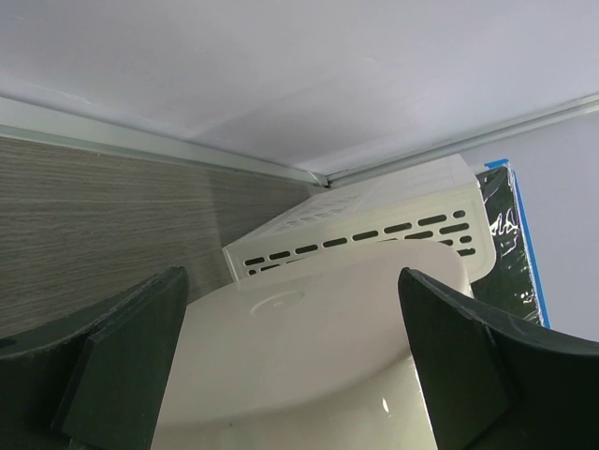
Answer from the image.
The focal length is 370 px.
> Camera distance of the spot at pixel 204,280?
381 millimetres
> From where this photo was taken, how far away is the spot at pixel 497,67?
428 millimetres
> Tell me the distance from the camera to the spot at pixel 1,223.
223 millimetres
> What's the straight distance from the spot at pixel 210,112 over to the spot at pixel 284,92?
78 millimetres
